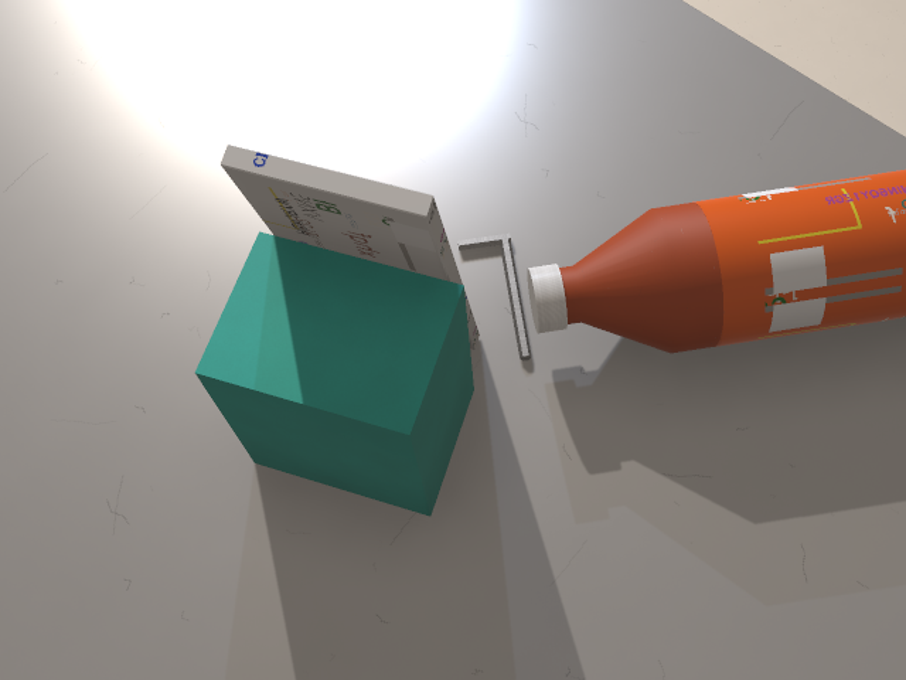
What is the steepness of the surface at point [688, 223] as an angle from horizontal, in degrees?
Around 18 degrees.
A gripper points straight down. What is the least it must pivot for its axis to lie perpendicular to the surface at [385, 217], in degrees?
Around 79 degrees.
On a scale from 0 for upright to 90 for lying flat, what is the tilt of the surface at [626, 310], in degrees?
Around 30 degrees.
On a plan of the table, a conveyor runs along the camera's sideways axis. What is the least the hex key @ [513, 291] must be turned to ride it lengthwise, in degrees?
Around 82 degrees.
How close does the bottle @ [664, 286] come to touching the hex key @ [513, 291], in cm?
Around 1.4 cm.
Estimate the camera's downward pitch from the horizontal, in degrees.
Around 64 degrees.
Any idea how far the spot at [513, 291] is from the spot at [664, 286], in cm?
Around 8.9 cm.
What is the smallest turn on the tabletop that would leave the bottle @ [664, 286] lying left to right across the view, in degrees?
Around 8 degrees.
